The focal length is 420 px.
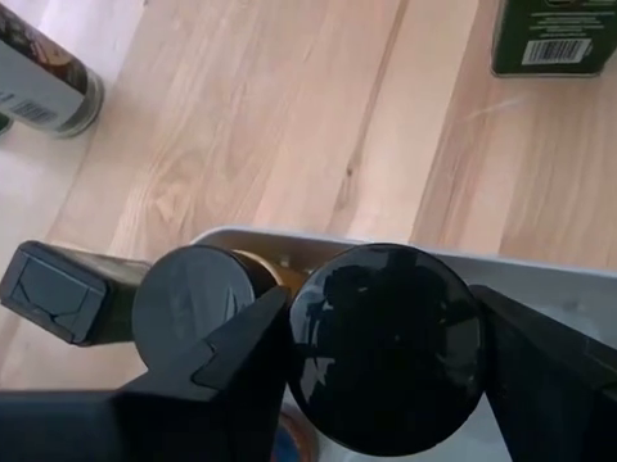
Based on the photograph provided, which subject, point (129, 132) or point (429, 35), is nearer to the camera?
point (429, 35)

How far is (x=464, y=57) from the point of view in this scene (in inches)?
9.42

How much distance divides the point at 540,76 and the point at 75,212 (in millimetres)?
308

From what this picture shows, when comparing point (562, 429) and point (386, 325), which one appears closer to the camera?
point (562, 429)

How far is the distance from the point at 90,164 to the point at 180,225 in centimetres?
8.8

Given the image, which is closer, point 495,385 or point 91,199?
point 495,385

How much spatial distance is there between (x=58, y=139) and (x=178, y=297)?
0.255 m

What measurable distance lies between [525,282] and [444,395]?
0.143m

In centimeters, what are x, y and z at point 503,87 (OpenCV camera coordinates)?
(11.1, -8.2, 22.9)

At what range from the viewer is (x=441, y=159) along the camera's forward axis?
0.760 ft

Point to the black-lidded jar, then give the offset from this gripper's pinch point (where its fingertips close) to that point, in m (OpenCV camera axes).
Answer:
(384, 347), offset (-0.002, 0.003, -0.027)

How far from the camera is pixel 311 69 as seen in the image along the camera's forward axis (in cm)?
26.6

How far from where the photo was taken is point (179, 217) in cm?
27.2

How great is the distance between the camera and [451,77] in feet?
0.785

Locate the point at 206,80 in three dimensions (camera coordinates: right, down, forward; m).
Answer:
(-0.069, -0.103, 0.288)

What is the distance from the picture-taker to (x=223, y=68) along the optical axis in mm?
286

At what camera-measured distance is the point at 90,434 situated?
0.036 m

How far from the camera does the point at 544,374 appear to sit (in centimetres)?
6.6
